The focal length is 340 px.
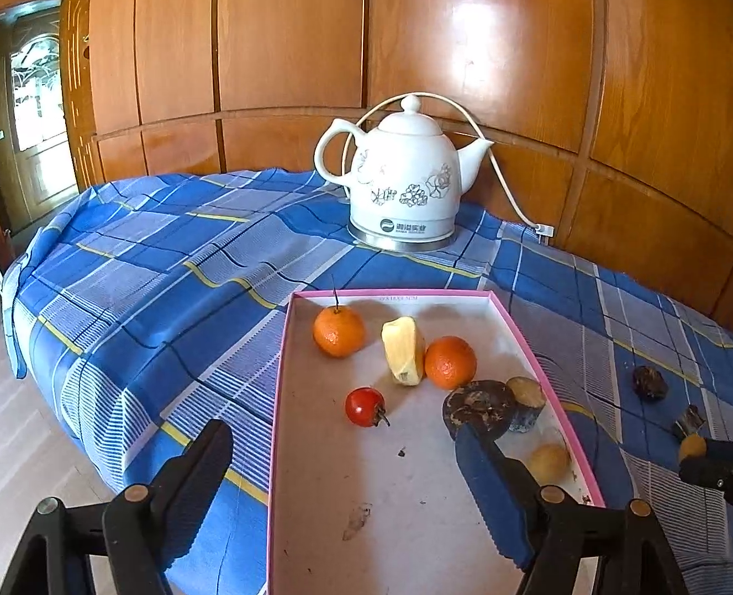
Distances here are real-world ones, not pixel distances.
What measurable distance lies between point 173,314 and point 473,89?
0.54 m

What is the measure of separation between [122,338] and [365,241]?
31.5 centimetres

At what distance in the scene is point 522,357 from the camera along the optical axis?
9.84 inches

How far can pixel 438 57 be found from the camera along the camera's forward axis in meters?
0.45

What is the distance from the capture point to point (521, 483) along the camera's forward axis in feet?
0.24

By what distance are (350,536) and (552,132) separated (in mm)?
582

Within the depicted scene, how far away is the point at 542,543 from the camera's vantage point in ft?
0.17

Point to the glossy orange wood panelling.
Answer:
[484,40]

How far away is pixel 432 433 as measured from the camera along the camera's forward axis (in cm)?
21.3

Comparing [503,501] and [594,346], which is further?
[594,346]

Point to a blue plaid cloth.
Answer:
(153,277)

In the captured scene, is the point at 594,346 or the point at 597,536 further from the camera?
the point at 594,346

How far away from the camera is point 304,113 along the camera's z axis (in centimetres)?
61.1

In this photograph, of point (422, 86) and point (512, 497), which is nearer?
point (512, 497)

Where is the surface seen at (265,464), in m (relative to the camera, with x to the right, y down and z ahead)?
(-0.062, 0.103, 0.186)

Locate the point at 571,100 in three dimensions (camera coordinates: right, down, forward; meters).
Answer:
(0.326, -0.319, 0.396)

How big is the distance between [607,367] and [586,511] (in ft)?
0.98

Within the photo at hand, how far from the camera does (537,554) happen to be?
0.05 m

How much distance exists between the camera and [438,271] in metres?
0.39
